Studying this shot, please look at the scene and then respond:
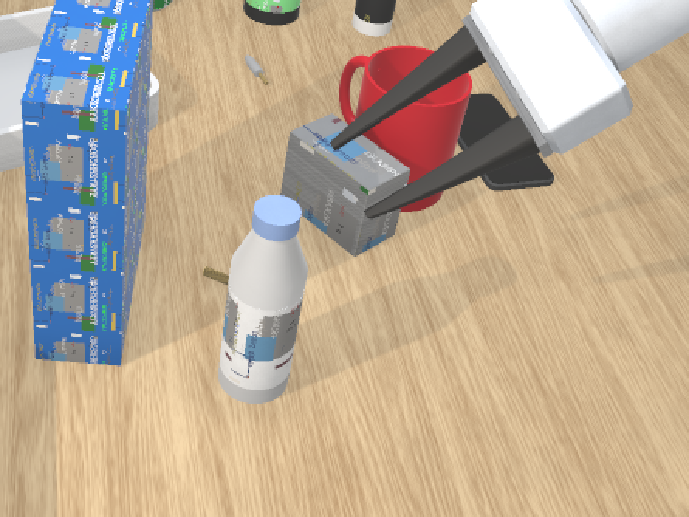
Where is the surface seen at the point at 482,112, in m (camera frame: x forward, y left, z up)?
(1.059, -0.136, 0.145)

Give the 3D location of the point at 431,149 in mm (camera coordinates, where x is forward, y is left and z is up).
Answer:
(895, -72, 91)

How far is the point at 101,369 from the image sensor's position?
29.62 inches

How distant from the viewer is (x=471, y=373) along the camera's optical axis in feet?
2.643

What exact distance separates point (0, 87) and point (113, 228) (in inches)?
14.87

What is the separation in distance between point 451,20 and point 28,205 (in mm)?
675

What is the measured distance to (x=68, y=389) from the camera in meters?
0.735

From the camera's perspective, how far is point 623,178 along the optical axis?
1.025 metres

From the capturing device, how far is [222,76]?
1050mm

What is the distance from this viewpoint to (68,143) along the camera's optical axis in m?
0.624

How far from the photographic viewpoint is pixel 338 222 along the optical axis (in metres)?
0.878

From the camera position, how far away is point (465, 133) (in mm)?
1026

